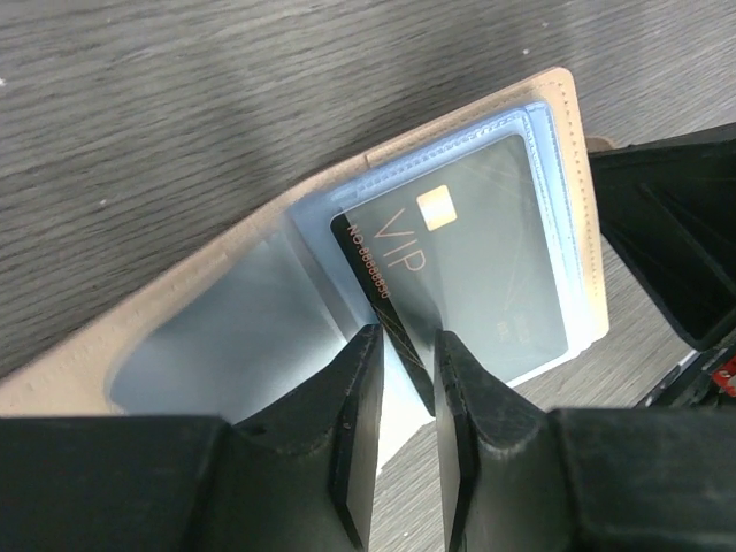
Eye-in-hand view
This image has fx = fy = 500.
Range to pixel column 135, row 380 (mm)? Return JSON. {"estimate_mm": 125}
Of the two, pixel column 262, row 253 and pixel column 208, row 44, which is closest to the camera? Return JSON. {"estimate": "pixel column 208, row 44"}
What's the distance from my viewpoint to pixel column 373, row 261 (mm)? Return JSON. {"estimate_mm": 133}
